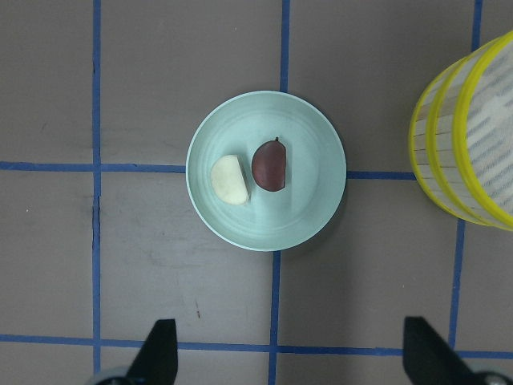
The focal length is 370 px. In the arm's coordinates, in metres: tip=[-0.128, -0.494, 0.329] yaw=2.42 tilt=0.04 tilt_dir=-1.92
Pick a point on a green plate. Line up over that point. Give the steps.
Green plate: pixel (276, 220)
Spot straight below the gripper: (272, 221)
Offset right in the image ≈ 0.006 m
Offset up in the image ≈ 0.000 m
Image right, in the arm's axes = (cos(yaw), sin(yaw)) = (cos(2.42), sin(2.42)) = (-0.751, 0.661)
Image up, in the arm's axes = (-sin(yaw), cos(yaw)) = (-0.661, -0.751)
Move = offset right · image right + offset up · image up = 0.006 · (-0.751, 0.661) + 0.000 · (-0.661, -0.751) = (-0.005, 0.004) m
Goal = tip + move = (-0.128, -0.494) + (-0.005, 0.004) = (-0.133, -0.490) m
Distance to move = √((-0.005)² + 0.004²) = 0.006 m
Already lined up (within 0.02 m)? 0.006 < 0.02, so yes
